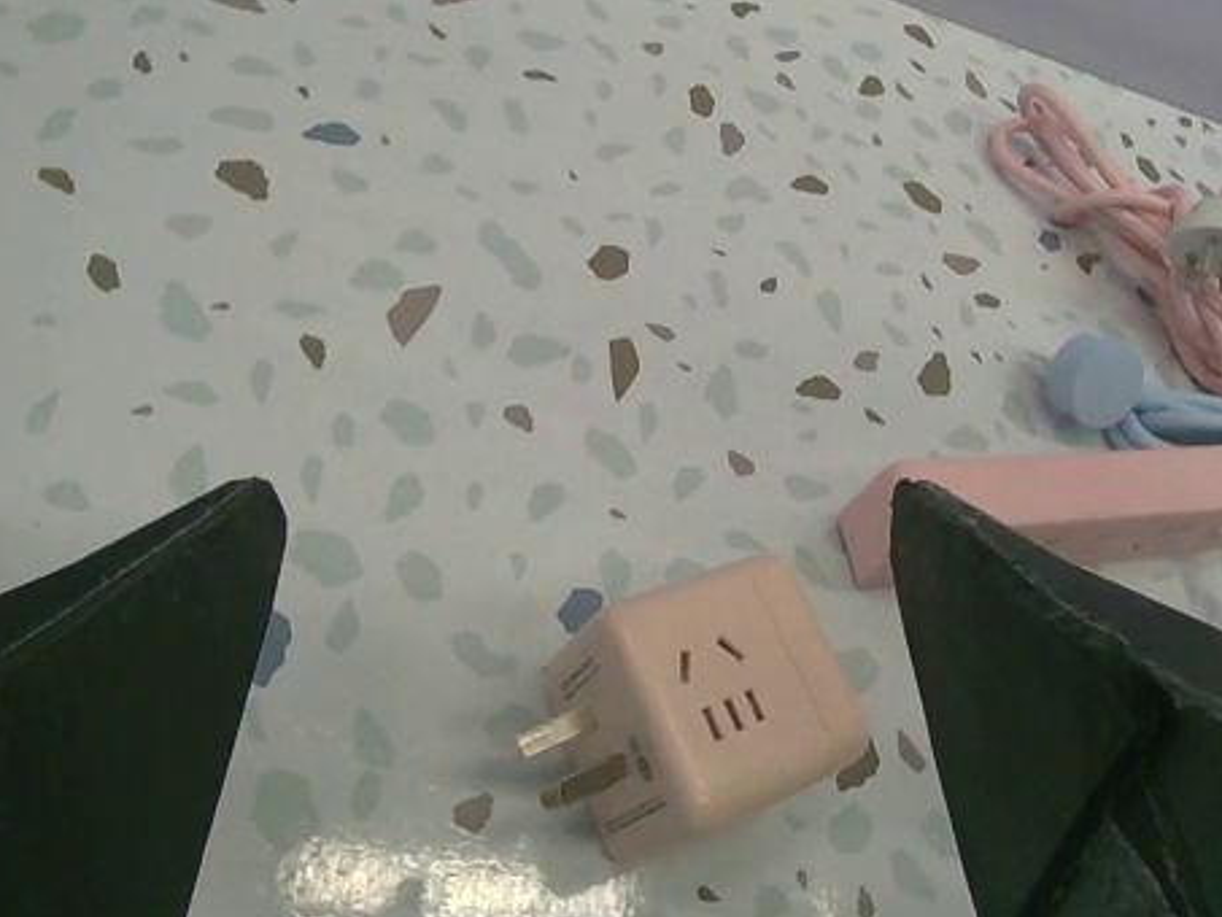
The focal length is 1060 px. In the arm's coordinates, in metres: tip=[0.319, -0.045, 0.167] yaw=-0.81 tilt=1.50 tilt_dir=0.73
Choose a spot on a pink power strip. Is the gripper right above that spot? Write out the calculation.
Pink power strip: pixel (1099, 508)
Spot straight below the gripper: (386, 779)
Gap right in the image ≈ 0.218 m
Gap up in the image ≈ 0.093 m
Image right, in the arm's axes = (cos(yaw), sin(yaw)) = (cos(-0.81), sin(-0.81)) = (0.689, -0.724)
Image up, in the arm's axes = (-sin(yaw), cos(yaw)) = (0.724, 0.689)
Move = gap right · image right + gap up · image up = 0.218 · (0.689, -0.724) + 0.093 · (0.724, 0.689) = (0.218, -0.094) m
Goal = tip + move = (0.319, -0.045) + (0.218, -0.094) = (0.537, -0.139) m
Distance to move = √(0.218² + (-0.094)²) = 0.237 m
Lined up (within 0.02 m)? 0.237 ≥ 0.02, so no
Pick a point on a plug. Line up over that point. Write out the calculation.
Plug: pixel (705, 699)
Spot straight below the gripper: (386, 779)
Gap right in the image ≈ 0.064 m
Gap up in the image ≈ 0.009 m
Image right, in the arm's axes = (cos(yaw), sin(yaw)) = (cos(-0.81), sin(-0.81)) = (0.689, -0.724)
Image up, in the arm's axes = (-sin(yaw), cos(yaw)) = (0.724, 0.689)
Move = gap right · image right + gap up · image up = 0.064 · (0.689, -0.724) + 0.009 · (0.724, 0.689) = (0.051, -0.040) m
Goal = tip + move = (0.319, -0.045) + (0.051, -0.040) = (0.370, -0.085) m
Distance to move = √(0.051² + (-0.040)²) = 0.065 m
Lined up to begin with (within 0.02 m)? 0.065 ≥ 0.02, so no
